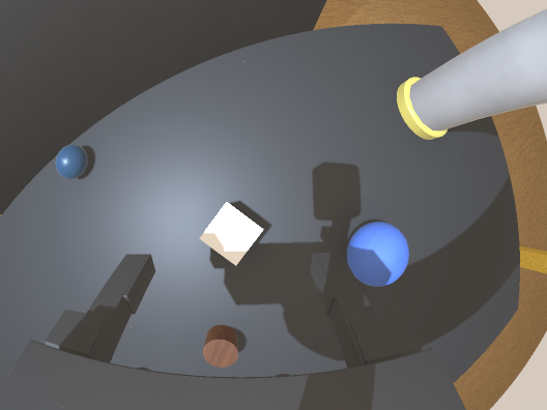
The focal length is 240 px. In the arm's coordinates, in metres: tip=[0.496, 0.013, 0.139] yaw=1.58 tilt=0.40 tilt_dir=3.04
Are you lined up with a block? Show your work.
Block: at (231, 233)
Going straight down, the gripper lands at: (233, 240)
Offset right in the image ≈ -0.002 m
Offset up in the image ≈ 0.006 m
Image right, in the arm's axes = (cos(yaw), sin(yaw)) = (cos(1.58), sin(1.58)) = (-0.009, 1.000)
Image up, in the arm's axes = (-sin(yaw), cos(yaw)) = (-1.000, -0.009)
Move = offset right × image right + offset up × image up = -0.002 × (-0.009, 1.000) + 0.006 × (-1.000, -0.009) = (-0.006, -0.002) m
Goal = tip + move = (0.496, 0.013) + (-0.006, -0.002) = (0.490, 0.011) m
Distance to move = √((-0.006)² + (-0.002)²) = 0.006 m
Lined up (within 0.02 m)? 0.006 < 0.02, so yes
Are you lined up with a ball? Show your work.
Ball: at (377, 254)
Going straight down, the gripper lands at: (233, 240)
Offset right in the image ≈ 0.126 m
Offset up in the image ≈ -0.012 m
Image right, in the arm's axes = (cos(yaw), sin(yaw)) = (cos(1.58), sin(1.58)) = (-0.009, 1.000)
Image up, in the arm's axes = (-sin(yaw), cos(yaw)) = (-1.000, -0.009)
Move = offset right × image right + offset up × image up = 0.126 × (-0.009, 1.000) + (-0.012) × (-1.000, -0.009) = (0.011, 0.126) m
Goal = tip + move = (0.496, 0.013) + (0.011, 0.126) = (0.507, 0.139) m
Distance to move = √(0.011² + 0.126²) = 0.126 m
Lined up (within 0.02 m)? 0.126 ≥ 0.02, so no
